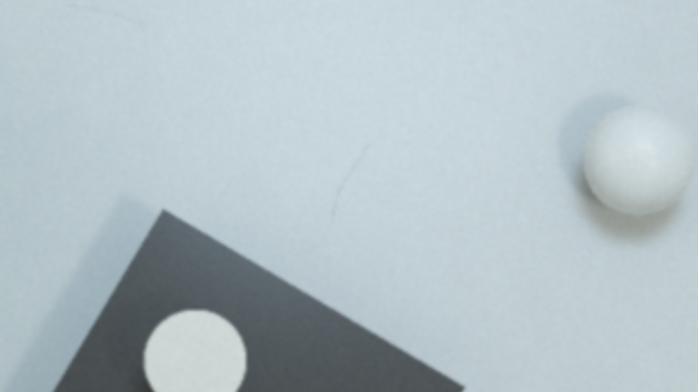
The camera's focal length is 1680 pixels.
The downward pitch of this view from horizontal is 79°.
